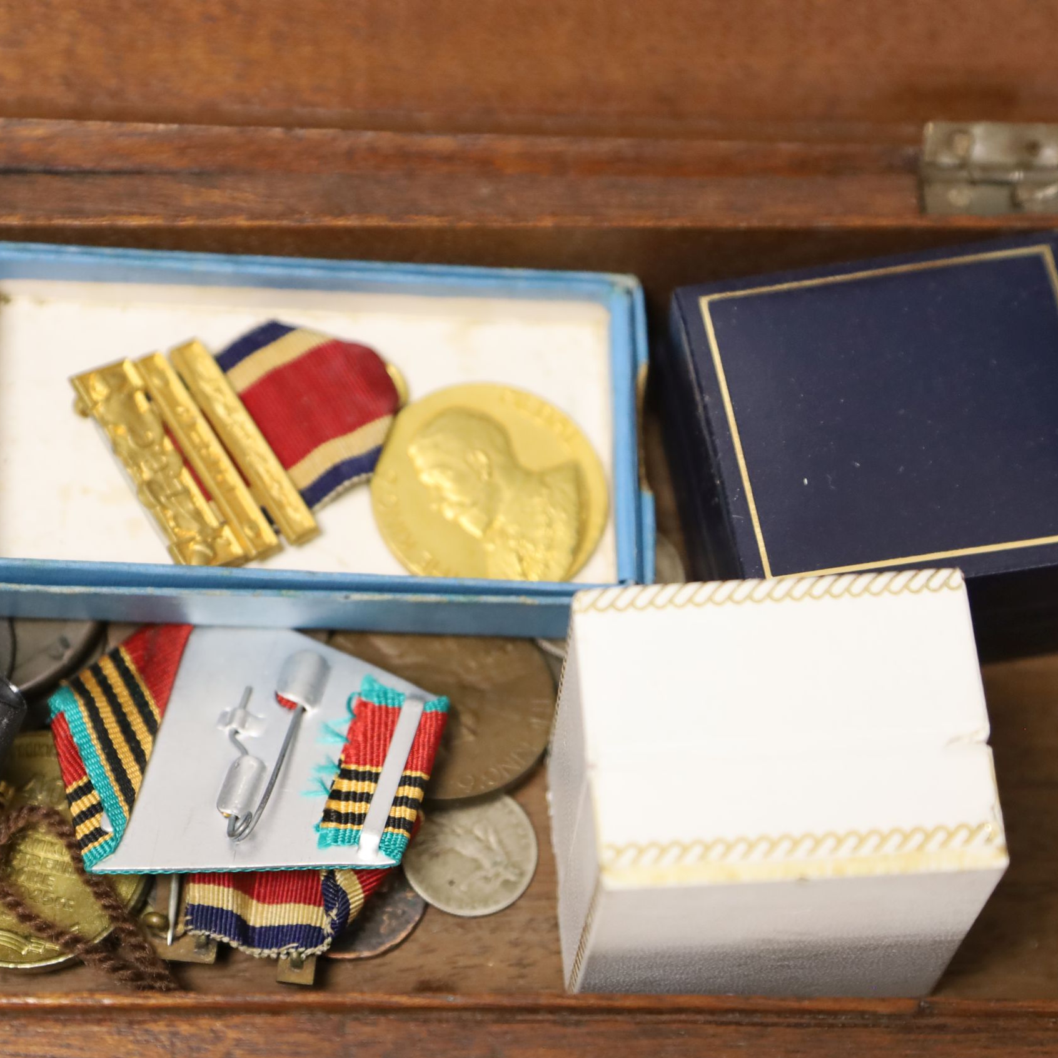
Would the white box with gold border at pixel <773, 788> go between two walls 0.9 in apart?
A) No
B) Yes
A
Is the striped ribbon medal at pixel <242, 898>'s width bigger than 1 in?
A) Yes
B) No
A
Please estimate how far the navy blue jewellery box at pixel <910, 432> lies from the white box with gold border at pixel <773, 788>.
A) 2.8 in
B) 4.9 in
A
